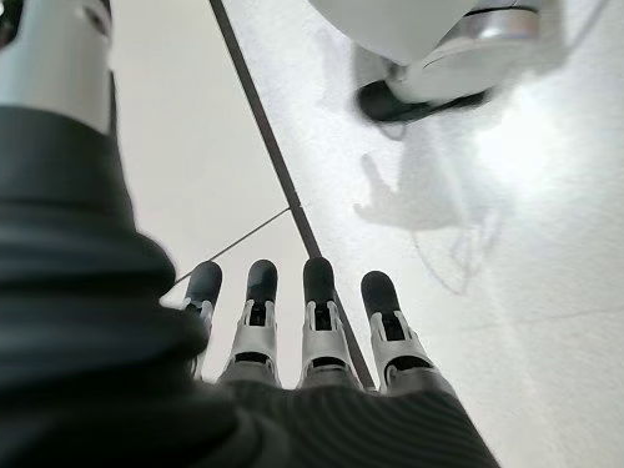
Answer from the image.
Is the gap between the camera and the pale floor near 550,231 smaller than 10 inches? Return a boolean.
false
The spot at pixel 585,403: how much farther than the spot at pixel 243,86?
4.4 inches
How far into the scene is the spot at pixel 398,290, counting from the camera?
26.9 inches
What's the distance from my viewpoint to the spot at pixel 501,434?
28.1 inches
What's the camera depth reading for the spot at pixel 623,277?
22.5 inches
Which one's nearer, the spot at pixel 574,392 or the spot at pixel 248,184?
the spot at pixel 248,184
